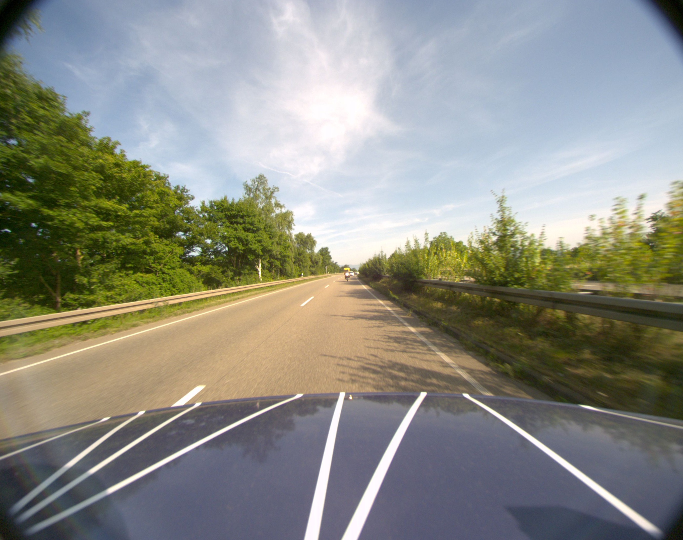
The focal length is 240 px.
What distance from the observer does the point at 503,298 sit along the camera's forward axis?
5.27 meters

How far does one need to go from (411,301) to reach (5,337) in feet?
37.4

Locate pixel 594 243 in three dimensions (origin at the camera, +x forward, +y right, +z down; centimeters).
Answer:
(381, 399, -46)

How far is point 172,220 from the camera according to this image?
15.4 m

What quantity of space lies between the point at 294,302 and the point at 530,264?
417 inches

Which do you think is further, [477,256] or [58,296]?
[58,296]

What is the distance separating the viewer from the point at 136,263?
12530 millimetres

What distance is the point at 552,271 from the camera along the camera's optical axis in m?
4.31

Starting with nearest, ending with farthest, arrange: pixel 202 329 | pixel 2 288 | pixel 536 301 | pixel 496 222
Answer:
pixel 536 301
pixel 496 222
pixel 202 329
pixel 2 288

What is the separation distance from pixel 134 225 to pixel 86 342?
6521mm

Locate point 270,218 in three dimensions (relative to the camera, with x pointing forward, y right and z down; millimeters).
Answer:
(24422, -7378, -5514)

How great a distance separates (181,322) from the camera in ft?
28.1

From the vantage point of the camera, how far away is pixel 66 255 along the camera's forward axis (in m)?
9.37

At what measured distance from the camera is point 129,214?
36.3 feet

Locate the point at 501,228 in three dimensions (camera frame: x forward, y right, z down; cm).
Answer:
(541, 357, -100)

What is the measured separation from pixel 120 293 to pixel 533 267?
1439cm

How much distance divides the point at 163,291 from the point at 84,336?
7.76 metres

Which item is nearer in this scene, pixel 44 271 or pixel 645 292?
pixel 645 292

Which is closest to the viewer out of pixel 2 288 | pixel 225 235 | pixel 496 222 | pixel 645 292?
pixel 645 292

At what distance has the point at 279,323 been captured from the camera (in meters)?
7.91

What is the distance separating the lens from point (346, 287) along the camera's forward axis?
73.9 ft

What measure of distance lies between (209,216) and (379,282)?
1658cm

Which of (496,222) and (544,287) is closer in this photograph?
(544,287)
